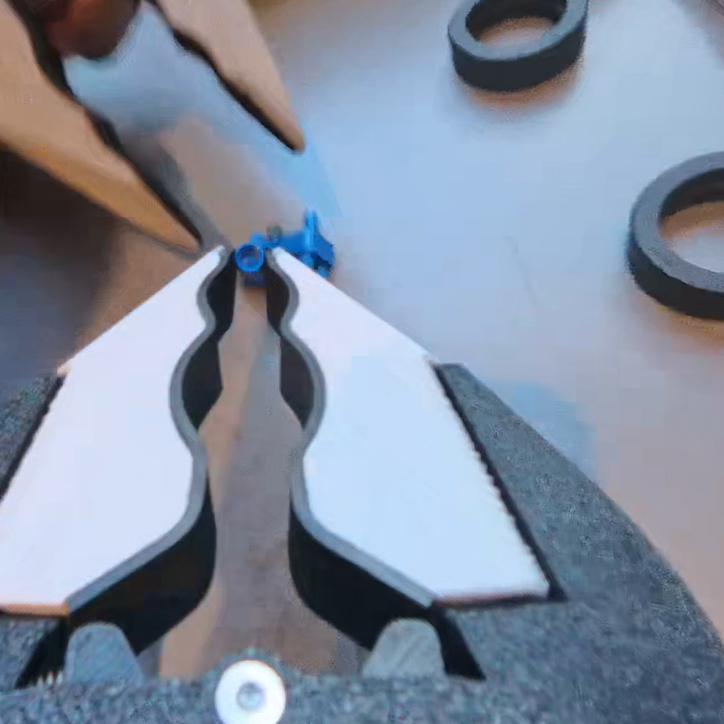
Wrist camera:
1. Which one is closer to the lens, the spot at (168, 476) or the spot at (230, 382), in this image?
A: the spot at (230, 382)
B: the spot at (168, 476)
B
2. Which one is closer to the lens, the spot at (710, 443) or the spot at (444, 27), in this image?
A: the spot at (710, 443)
B: the spot at (444, 27)
A
3. Which one is closer to the lens, the spot at (583, 459) or the spot at (198, 362), in this image?
A: the spot at (198, 362)
B: the spot at (583, 459)
A
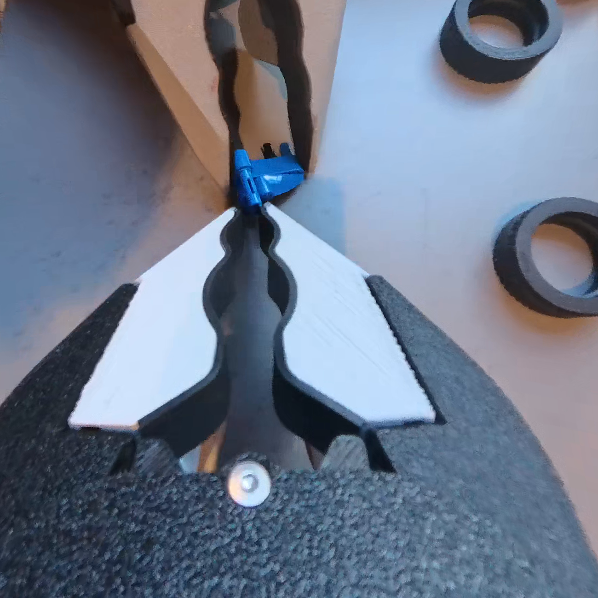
4. Which one is closer to the lens, the spot at (391, 343) or the spot at (582, 250), in this image?
A: the spot at (582, 250)
B: the spot at (391, 343)
B
5. Which one is closer to the lens, the spot at (462, 411) or the spot at (236, 39), in this image?
A: the spot at (236, 39)
B: the spot at (462, 411)
B
